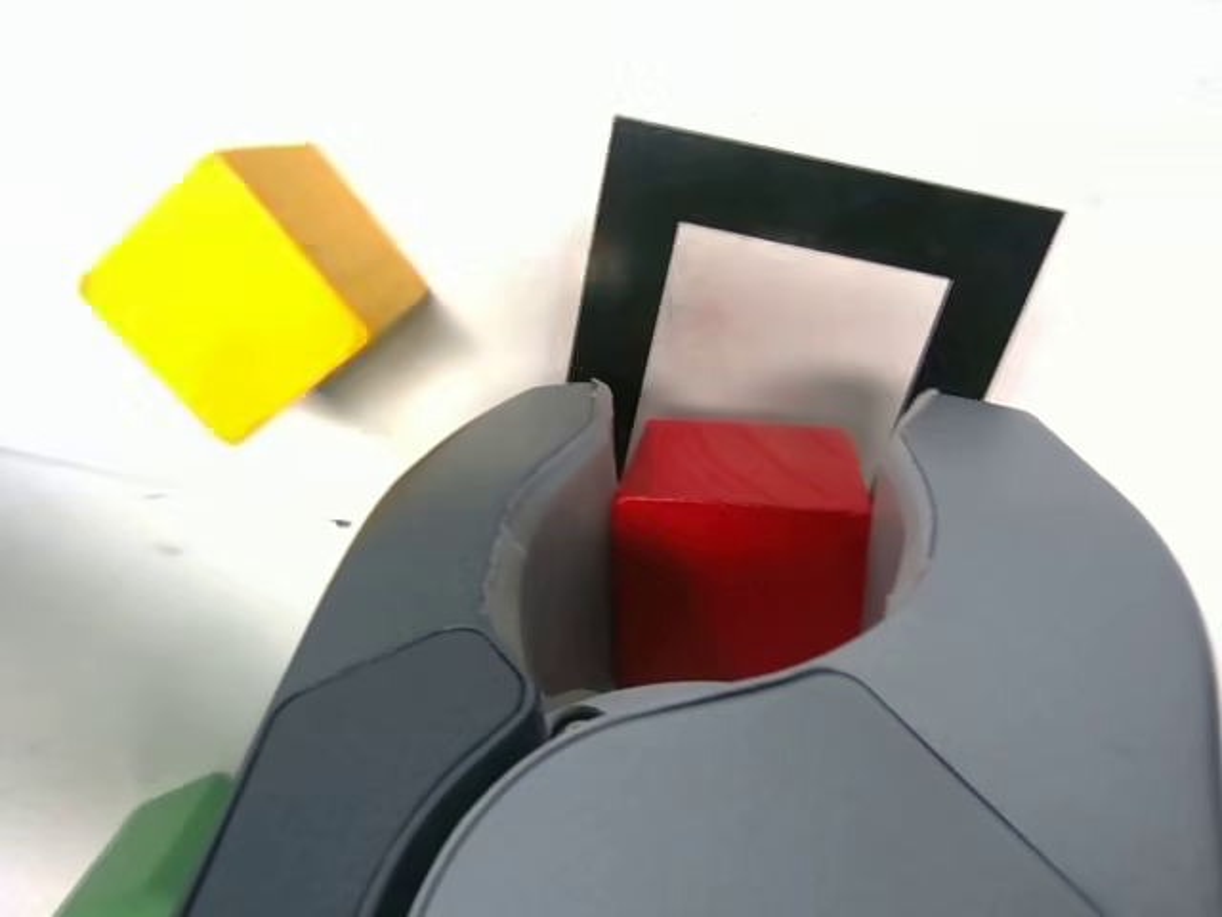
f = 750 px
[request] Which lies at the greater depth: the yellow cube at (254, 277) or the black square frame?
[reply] black square frame
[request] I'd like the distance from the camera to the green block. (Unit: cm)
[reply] 22
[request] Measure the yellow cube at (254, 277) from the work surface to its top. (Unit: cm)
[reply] 4
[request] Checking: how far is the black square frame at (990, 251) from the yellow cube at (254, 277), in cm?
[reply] 15
